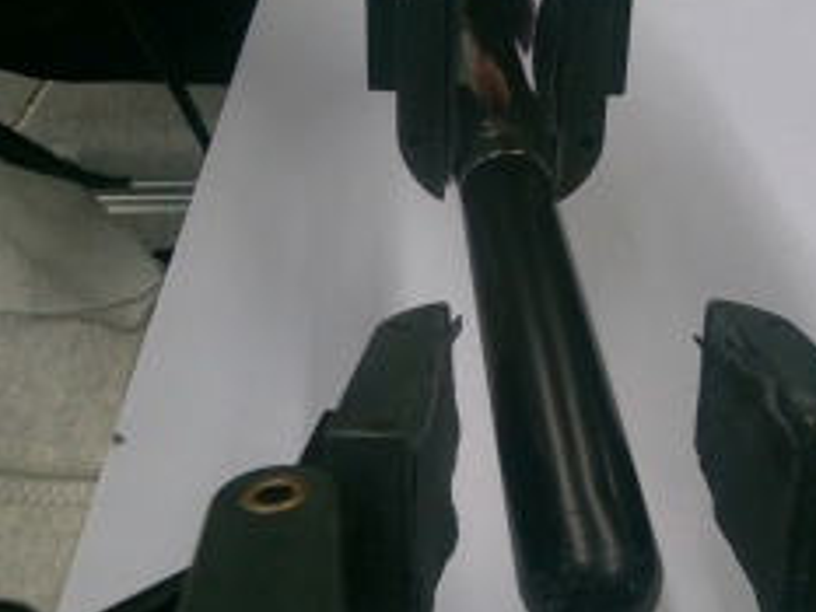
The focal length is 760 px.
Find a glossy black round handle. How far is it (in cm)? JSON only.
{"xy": [590, 568], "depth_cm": 7.6}
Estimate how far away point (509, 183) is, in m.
0.124
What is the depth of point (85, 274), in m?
0.262
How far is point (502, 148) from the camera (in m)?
0.130
